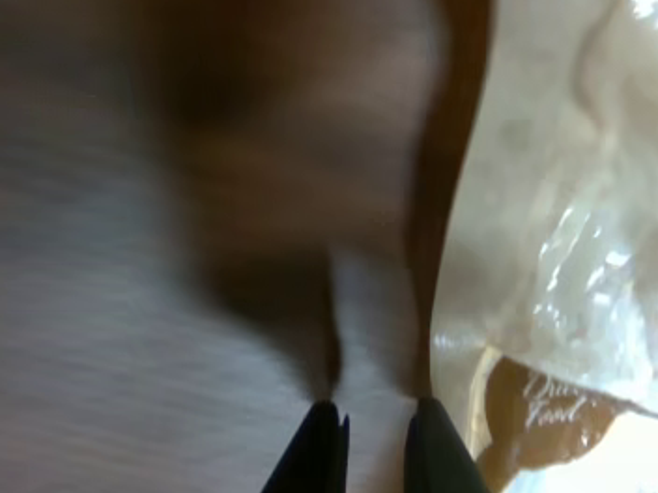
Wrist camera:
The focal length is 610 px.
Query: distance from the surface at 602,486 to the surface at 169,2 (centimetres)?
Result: about 11.2 cm
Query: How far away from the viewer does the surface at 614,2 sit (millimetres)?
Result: about 73 mm
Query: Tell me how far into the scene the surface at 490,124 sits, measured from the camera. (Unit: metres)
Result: about 0.080 m
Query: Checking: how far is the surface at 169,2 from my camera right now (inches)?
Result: about 2.9 in
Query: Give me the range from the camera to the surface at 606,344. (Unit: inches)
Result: about 3.8 in
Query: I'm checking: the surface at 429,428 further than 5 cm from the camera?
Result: yes
